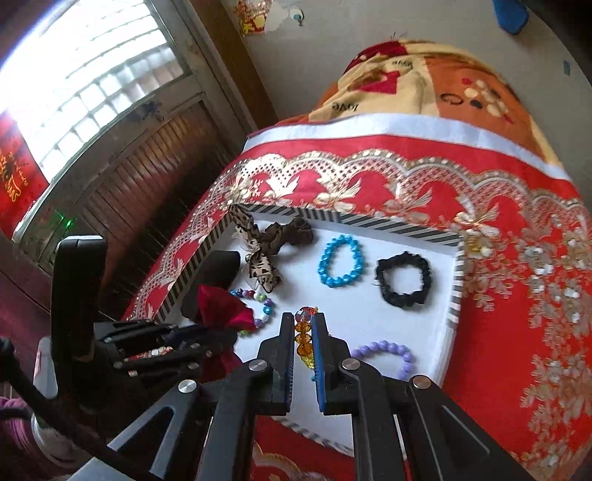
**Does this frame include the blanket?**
yes

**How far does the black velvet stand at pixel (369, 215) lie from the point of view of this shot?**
I don't see the black velvet stand anywhere in the frame.

